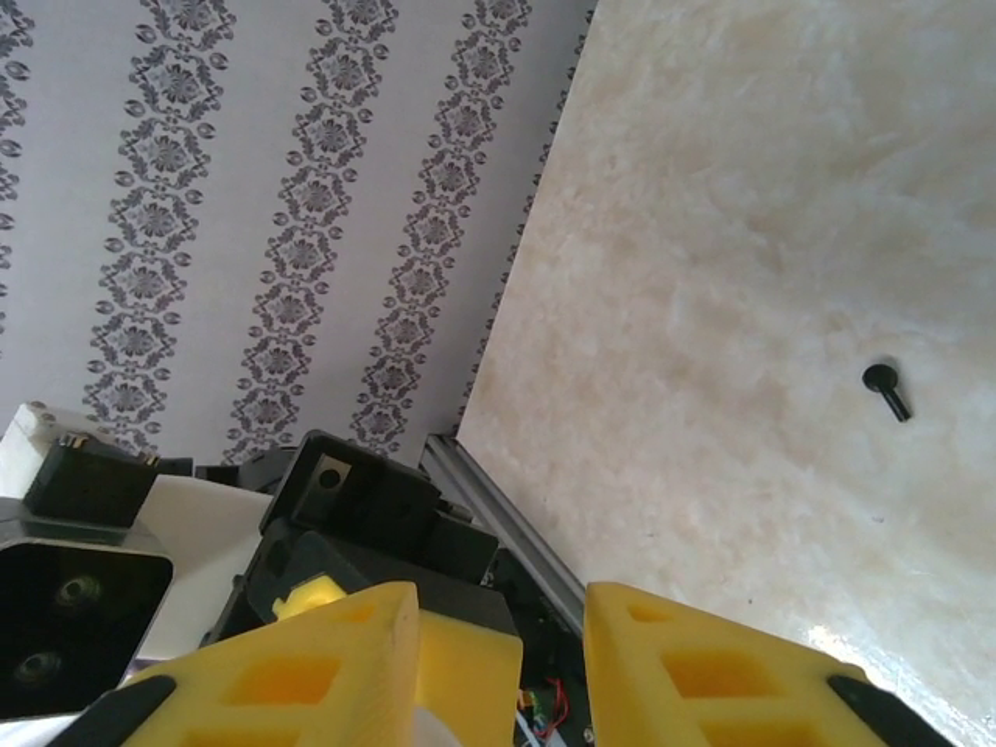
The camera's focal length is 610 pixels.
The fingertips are 29.2 centimeters off the table.
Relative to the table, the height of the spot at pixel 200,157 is 30.9 centimeters.
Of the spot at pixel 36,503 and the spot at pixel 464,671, the spot at pixel 464,671 is lower.
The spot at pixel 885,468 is 0.0 centimeters above the table.
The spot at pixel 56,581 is 35.2 centimeters above the table.
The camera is 34.6 centimeters above the table.
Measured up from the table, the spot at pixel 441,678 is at 28.3 centimeters.
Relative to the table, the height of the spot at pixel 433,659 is 28.4 centimeters.
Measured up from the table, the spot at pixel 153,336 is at 32.2 centimeters.
